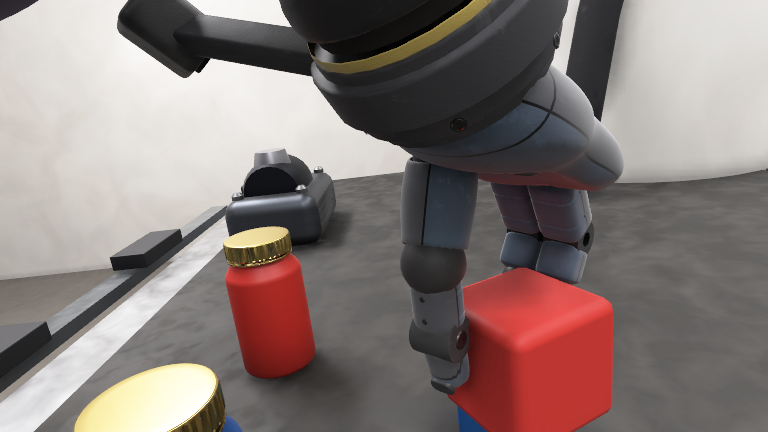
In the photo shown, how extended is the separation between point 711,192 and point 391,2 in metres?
0.934

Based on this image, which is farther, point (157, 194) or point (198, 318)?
point (157, 194)

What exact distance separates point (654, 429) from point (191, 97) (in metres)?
3.241

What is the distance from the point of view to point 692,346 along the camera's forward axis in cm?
42.2

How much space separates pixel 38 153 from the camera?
127.38 inches

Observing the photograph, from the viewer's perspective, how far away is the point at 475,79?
0.330 feet

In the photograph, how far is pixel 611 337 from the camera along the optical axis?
18.2cm

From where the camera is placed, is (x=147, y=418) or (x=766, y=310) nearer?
(x=147, y=418)

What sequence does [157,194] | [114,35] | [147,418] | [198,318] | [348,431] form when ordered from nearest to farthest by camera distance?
[147,418] → [348,431] → [198,318] → [114,35] → [157,194]

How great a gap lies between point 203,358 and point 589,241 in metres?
0.422

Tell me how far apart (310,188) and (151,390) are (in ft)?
2.102

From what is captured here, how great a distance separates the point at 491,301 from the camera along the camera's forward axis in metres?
0.189

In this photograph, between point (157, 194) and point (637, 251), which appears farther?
point (157, 194)

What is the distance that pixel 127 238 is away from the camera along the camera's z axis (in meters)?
3.382

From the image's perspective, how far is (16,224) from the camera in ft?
11.076

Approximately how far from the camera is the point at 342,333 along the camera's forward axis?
0.520 m

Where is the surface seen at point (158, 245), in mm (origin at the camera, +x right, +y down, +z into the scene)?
(-392, 51, 848)

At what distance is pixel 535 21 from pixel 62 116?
3.774m

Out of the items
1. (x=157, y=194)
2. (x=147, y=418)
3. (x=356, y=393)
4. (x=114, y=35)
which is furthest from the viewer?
(x=157, y=194)

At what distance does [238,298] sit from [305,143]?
281.7 cm

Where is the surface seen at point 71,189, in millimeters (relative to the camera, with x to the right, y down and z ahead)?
(-2112, -179, 3297)

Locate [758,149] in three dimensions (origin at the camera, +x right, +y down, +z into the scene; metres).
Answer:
(0.710, -0.126, 0.925)

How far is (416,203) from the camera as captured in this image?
166mm
